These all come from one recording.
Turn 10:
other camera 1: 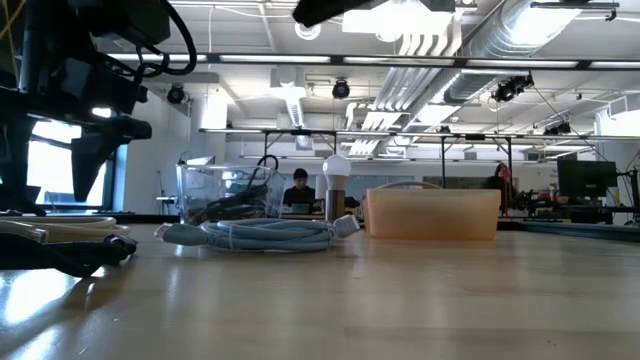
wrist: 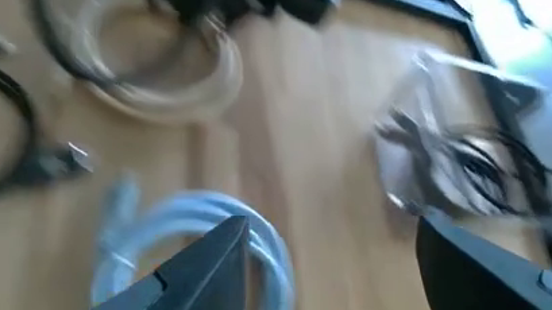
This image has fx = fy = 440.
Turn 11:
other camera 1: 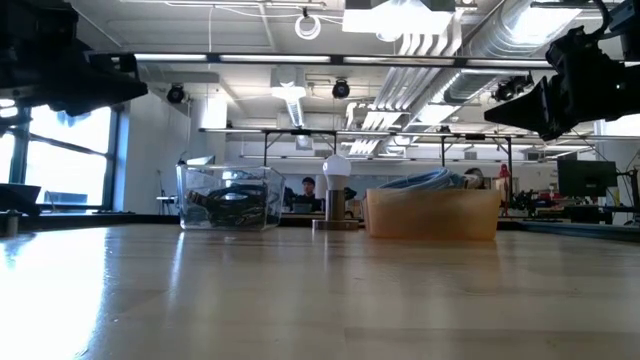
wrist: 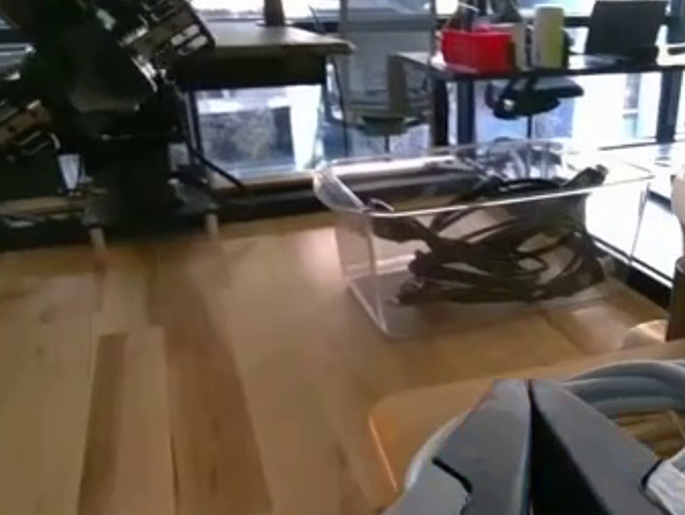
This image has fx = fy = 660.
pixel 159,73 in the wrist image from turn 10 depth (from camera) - 377 mm.
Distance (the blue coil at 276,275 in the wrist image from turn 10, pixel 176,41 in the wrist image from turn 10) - 228 mm.
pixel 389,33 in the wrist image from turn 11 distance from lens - 3223 mm.
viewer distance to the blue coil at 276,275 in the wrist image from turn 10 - 312 mm.
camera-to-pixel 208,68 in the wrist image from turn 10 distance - 401 mm.
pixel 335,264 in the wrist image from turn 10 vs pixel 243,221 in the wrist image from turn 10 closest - Pixel 243,221 in the wrist image from turn 10.
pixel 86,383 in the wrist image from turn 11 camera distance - 458 mm.
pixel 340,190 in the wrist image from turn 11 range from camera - 476 mm.
